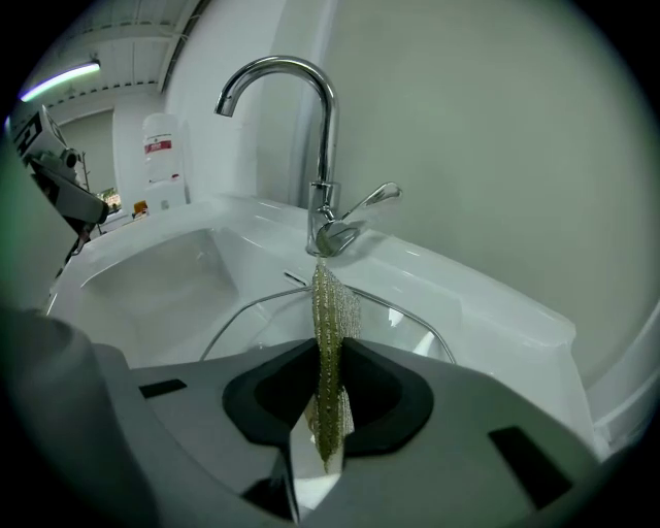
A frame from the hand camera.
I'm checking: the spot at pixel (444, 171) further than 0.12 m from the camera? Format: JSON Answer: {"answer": true}
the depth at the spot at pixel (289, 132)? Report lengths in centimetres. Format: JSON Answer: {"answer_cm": 35.5}
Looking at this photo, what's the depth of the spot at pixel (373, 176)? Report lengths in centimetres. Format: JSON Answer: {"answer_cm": 33.5}
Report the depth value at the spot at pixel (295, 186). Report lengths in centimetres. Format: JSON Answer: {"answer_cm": 46.5}
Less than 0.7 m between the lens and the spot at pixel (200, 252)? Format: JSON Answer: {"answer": true}
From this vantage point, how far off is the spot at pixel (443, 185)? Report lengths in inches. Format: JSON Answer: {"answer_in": 10.4}
